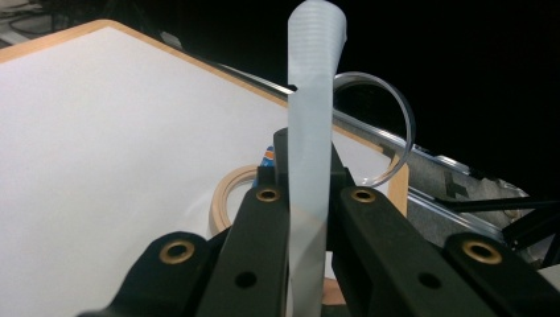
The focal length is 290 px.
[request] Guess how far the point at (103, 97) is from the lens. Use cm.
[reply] Roughly 35.7 centimeters.
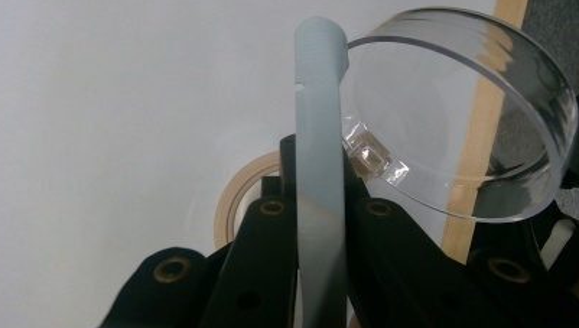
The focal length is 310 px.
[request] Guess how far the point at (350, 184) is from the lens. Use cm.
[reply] Roughly 9.1 centimeters.
